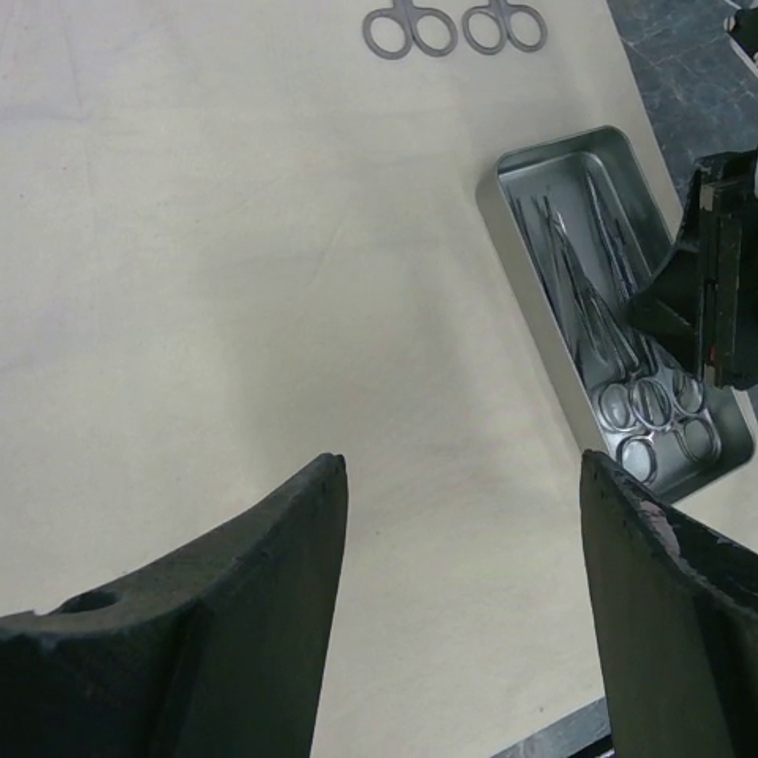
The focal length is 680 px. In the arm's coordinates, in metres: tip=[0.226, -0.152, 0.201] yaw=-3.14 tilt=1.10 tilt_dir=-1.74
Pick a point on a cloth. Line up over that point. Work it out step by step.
Cloth: at (150, 288)
Going straight down, the gripper lands at: (343, 492)
Gap right in the image: about -0.091 m
Gap up in the image: about 0.091 m
Image right, in the arm's axes = (cos(yaw), sin(yaw)) = (cos(-3.14), sin(-3.14)) = (-1.000, -0.002)
Image up, in the arm's axes = (-sin(yaw), cos(yaw)) = (0.002, -1.000)
Move = gap right * image right + gap up * image up = -0.091 * (-1.000, -0.002) + 0.091 * (0.002, -1.000) = (0.091, -0.091) m
New position = tip + move = (0.226, -0.152) + (0.091, -0.091) = (0.317, -0.243) m
Distance to move = sqrt(0.091^2 + (-0.091)^2) = 0.129 m
Lined up before moving (within 0.02 m)? 0.129 >= 0.02, so no
